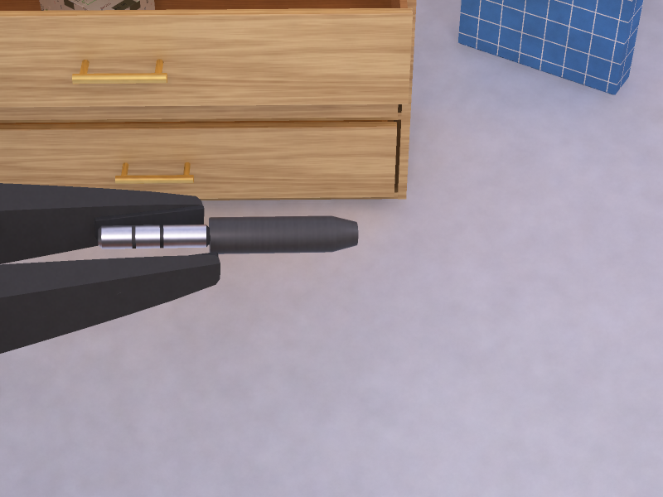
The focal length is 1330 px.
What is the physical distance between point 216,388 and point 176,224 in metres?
1.225

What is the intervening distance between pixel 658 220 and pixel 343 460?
0.585 m

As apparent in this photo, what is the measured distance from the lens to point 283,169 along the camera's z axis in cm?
176.6

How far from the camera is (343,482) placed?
147.3cm

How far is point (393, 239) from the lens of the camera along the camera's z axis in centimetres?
176.0

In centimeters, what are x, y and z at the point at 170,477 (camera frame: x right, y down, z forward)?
(-17.9, 25.4, 147.7)

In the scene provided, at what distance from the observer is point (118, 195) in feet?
1.195

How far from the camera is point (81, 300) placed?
33.9 centimetres

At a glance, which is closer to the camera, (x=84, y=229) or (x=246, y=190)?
(x=84, y=229)

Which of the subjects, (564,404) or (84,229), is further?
(564,404)

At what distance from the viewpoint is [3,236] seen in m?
0.357

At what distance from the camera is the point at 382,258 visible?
1.733 meters

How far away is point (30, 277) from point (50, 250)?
0.103 ft

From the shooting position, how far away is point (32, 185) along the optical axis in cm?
36.1

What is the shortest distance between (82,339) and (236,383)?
8.07 inches

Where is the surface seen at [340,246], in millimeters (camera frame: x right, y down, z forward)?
(2, -1, 366)

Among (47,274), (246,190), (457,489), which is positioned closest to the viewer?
(47,274)

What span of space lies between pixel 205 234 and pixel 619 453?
1.219 meters

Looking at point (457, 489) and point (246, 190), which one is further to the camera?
point (246, 190)

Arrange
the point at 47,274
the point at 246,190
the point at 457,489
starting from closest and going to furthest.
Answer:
the point at 47,274 → the point at 457,489 → the point at 246,190

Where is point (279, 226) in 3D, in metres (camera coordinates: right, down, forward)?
(-0.014, -0.006, 0.362)

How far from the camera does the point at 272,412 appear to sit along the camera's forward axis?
1545 mm

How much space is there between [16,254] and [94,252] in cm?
139.8
